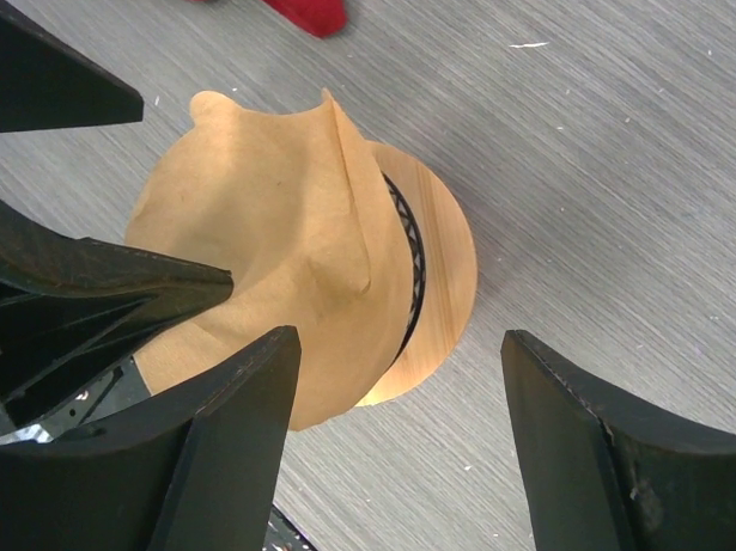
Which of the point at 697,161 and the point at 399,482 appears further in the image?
the point at 399,482

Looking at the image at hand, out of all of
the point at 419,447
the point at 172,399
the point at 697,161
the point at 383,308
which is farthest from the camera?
the point at 419,447

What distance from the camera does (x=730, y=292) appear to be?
306 millimetres

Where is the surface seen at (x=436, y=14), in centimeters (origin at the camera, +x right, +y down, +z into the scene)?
(4.8, -18.3, 36.0)

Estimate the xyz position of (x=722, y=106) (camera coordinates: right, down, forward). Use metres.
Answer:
(0.223, -0.106, 0.307)

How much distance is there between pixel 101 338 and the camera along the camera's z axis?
0.561ft

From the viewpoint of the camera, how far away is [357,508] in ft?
1.24

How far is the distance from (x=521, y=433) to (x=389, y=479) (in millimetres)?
269

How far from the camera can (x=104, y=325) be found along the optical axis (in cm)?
15.7

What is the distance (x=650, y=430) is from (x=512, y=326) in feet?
0.92

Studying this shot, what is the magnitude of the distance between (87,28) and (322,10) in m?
0.22

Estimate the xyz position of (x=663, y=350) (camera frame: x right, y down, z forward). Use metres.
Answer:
(0.190, 0.049, 0.318)

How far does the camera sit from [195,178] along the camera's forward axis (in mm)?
174

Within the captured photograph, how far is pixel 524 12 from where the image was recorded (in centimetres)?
34.2

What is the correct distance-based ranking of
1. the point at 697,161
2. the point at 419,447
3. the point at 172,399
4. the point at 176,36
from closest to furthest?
1. the point at 172,399
2. the point at 697,161
3. the point at 419,447
4. the point at 176,36

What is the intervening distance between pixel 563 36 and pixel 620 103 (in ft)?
0.20

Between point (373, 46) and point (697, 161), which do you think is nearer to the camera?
point (697, 161)

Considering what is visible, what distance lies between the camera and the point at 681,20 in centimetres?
31.4

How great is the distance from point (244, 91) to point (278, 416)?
1.093 feet

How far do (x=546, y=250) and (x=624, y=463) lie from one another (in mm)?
289

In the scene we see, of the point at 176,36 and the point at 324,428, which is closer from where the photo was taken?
the point at 324,428

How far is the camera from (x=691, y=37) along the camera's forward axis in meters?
0.31

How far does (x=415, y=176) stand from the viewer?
0.732ft
